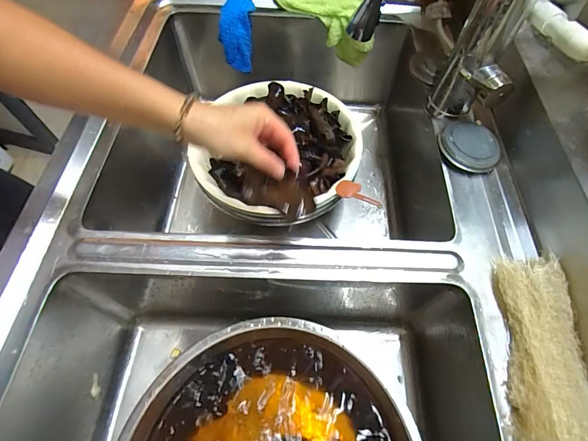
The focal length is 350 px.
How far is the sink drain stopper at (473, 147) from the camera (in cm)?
48.2
